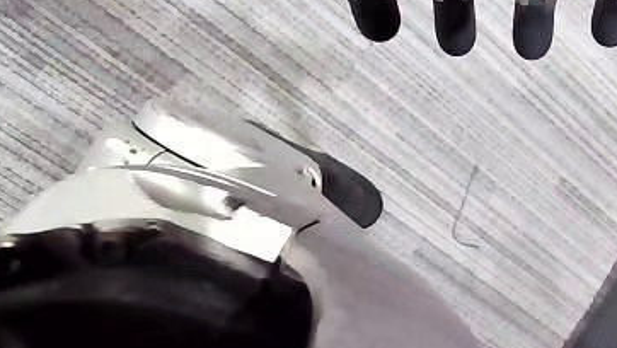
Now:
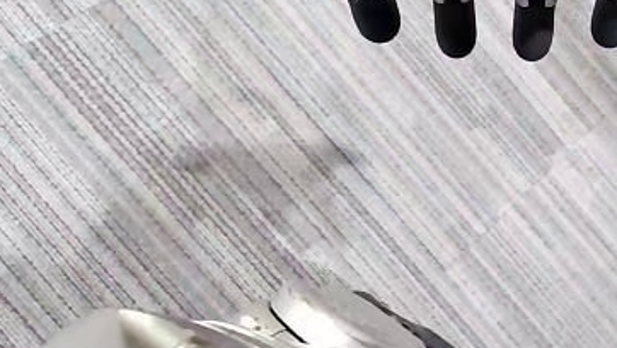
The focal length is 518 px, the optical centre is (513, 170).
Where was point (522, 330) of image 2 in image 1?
[421, 138]
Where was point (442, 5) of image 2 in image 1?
on the gripper
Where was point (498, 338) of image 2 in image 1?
[399, 149]
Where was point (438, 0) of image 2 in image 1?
on the gripper
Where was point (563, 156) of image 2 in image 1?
out of view
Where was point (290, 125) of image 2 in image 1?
out of view
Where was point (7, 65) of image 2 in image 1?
out of view
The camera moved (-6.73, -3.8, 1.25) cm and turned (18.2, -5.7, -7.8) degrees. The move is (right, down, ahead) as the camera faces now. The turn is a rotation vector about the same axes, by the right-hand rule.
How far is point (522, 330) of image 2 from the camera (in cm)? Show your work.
Match in image 1: (421, 138)
Lens distortion: small
Corrected for the turn = (421, 138) rotated by (-18.2, 5.7, 7.8) degrees = (466, 295)
Shift in x = 466 - 522 = -56 px
Pixels from centre = 466 - 513 = -47 px
Depth = (focal length * move right - pixels from centre * move ahead) / shift = (518 * (-6.73) - (-47) * 1.25) / (-56) = (-3486.14 - (-58.75)) / (-56) = -3427.39 / (-56) = 61.2 cm
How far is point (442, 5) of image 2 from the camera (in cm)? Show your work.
Match in image 1: it moves with the camera, so can't triangulate
Depth ~ 18.0 cm
